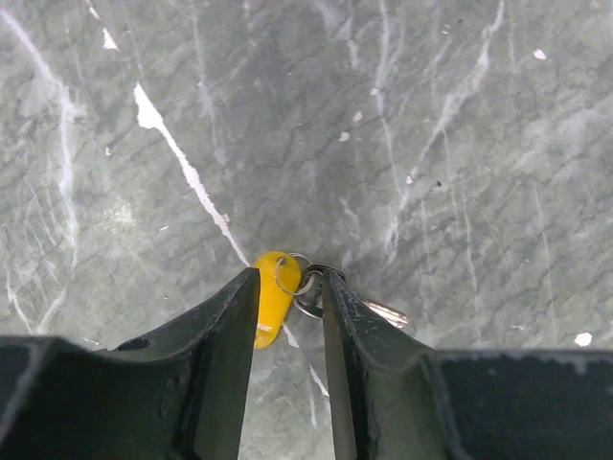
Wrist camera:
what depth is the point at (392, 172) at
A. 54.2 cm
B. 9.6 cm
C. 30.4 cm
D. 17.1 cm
D
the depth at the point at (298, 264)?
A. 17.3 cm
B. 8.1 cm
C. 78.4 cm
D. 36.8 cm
A
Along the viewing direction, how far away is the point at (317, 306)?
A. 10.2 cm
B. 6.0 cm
A
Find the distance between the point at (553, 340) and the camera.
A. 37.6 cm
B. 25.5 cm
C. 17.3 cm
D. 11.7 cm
C
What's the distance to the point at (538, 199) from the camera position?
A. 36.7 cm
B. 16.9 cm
B
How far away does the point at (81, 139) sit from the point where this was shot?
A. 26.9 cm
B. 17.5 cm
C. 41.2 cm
B
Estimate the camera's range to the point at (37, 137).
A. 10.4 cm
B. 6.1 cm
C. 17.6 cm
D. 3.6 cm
C
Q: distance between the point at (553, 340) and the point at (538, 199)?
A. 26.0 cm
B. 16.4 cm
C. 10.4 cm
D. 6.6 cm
D
